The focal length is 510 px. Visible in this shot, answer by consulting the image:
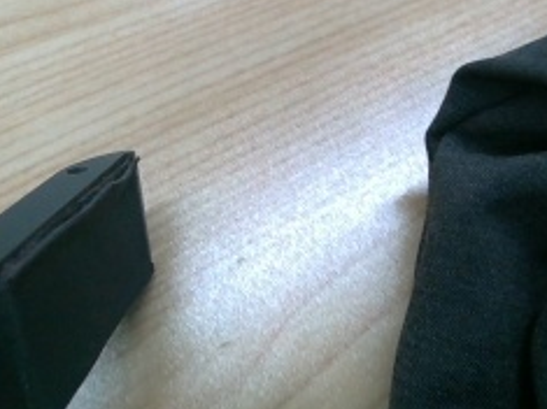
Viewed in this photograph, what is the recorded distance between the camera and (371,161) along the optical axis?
0.108 m

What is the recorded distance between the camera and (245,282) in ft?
0.330

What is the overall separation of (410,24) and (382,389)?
0.085m

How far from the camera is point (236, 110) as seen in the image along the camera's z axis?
0.377ft

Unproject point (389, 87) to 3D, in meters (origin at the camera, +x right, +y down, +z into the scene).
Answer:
(0.027, -0.028, 0.115)

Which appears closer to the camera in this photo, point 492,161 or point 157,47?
point 492,161

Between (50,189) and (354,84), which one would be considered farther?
(354,84)

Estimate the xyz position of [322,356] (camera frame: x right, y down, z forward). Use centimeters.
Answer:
(0.9, 2.8, 9.5)

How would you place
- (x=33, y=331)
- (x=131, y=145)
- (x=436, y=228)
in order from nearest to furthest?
(x=33, y=331) → (x=436, y=228) → (x=131, y=145)

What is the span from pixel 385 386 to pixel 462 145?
1.78 inches

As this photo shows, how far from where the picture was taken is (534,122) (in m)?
0.082

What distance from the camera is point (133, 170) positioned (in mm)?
81

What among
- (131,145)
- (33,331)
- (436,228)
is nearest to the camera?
(33,331)

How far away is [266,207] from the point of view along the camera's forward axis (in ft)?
0.347

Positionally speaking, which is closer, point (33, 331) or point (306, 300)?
point (33, 331)

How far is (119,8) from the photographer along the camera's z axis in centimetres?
12.7

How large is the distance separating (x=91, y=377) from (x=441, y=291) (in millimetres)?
64

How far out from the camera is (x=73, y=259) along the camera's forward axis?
0.226 ft

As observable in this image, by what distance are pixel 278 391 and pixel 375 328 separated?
0.021m

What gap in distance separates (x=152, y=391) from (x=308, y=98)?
68 mm

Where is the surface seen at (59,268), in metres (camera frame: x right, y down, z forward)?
(-0.026, 0.008, 0.066)

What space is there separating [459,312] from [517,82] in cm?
4.0

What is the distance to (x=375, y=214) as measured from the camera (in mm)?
104
